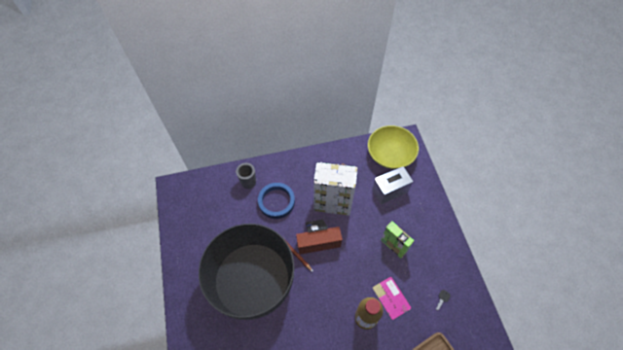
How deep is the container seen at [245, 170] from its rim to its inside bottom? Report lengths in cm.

6 centimetres

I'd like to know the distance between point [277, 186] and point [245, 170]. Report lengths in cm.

10 centimetres

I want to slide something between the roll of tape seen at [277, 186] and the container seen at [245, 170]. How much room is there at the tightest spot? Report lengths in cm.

3 centimetres

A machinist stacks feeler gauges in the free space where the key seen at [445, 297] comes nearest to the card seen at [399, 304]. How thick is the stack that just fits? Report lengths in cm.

6 centimetres

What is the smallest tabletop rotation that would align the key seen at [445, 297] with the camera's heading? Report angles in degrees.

37 deg

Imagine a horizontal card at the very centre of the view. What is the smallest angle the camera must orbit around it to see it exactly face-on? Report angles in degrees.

28 deg

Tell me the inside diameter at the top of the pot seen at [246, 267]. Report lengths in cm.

21 centimetres

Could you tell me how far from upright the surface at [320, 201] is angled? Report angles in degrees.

0 deg

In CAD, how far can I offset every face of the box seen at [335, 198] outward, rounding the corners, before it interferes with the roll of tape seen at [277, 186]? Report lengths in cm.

5 centimetres

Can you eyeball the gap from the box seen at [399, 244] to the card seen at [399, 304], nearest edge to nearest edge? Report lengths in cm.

6 centimetres

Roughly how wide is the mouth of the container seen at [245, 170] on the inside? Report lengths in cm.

4 centimetres

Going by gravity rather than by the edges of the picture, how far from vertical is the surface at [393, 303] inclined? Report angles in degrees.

90 deg

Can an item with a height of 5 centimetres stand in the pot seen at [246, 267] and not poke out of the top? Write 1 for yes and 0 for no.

1

